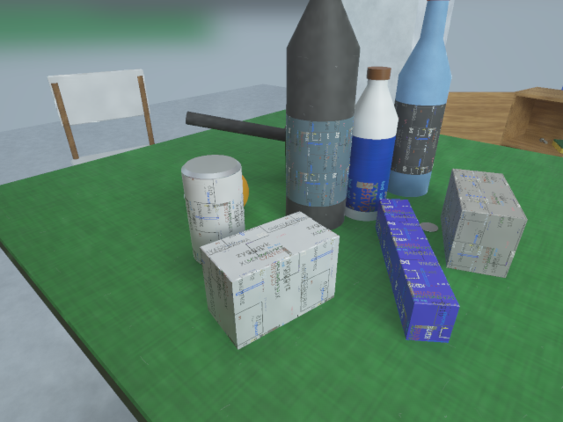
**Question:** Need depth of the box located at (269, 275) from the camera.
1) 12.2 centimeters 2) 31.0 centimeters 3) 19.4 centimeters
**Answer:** 2

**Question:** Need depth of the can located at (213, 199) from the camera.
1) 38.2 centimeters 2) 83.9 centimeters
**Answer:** 1

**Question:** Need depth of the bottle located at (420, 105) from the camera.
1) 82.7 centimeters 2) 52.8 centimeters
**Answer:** 2

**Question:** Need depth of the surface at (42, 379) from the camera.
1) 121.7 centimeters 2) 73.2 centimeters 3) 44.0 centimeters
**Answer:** 1

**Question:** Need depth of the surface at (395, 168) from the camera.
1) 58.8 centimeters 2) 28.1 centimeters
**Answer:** 1

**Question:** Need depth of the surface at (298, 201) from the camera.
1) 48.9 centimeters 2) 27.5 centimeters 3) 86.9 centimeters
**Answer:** 1

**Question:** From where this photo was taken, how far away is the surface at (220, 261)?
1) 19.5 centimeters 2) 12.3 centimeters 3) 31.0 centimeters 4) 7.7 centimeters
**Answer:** 3

